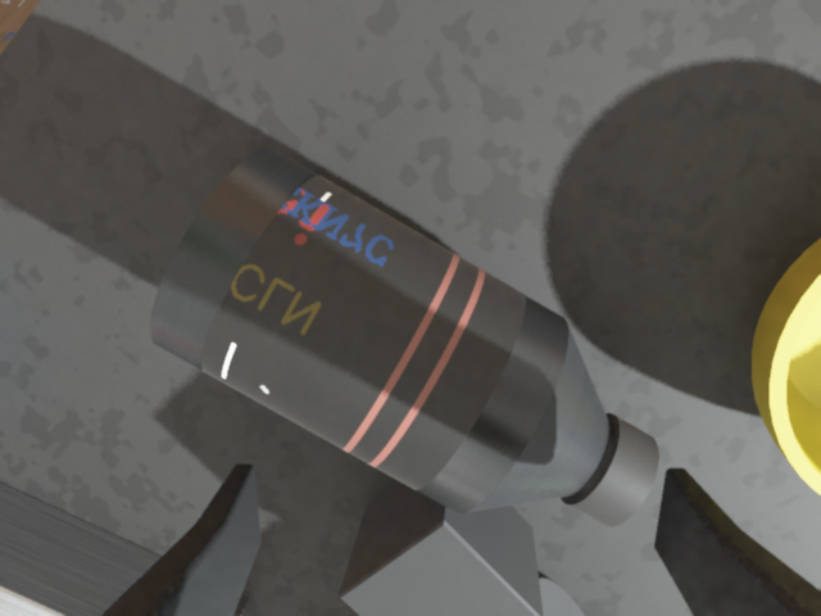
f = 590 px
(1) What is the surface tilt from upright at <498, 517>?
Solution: about 0 deg
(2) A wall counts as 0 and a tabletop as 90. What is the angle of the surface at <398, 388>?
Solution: about 82 deg
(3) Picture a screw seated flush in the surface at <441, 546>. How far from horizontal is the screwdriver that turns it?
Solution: about 90 deg
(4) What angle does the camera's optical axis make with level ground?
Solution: about 72 deg
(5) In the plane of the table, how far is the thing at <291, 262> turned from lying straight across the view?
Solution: about 29 deg
